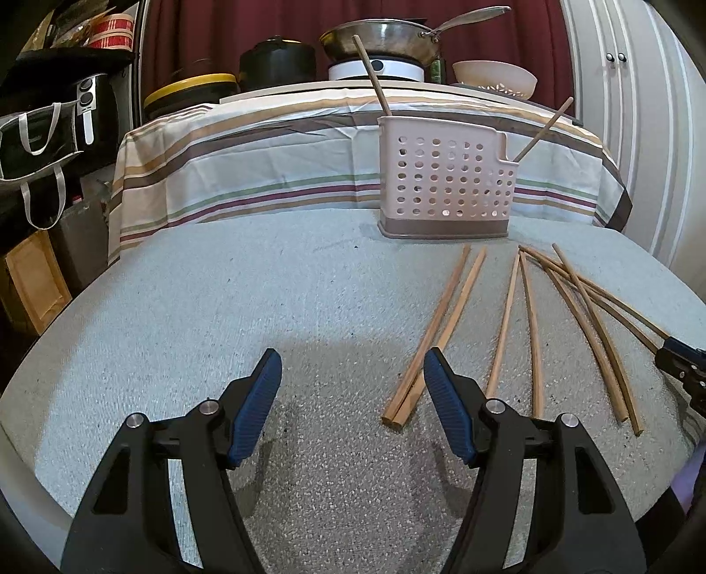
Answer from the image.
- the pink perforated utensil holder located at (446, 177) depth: 28.9 cm
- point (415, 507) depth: 8.4 cm
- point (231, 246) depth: 31.9 cm
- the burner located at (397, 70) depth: 47.3 cm
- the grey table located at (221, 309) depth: 20.6 cm
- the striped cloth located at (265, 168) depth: 47.9 cm
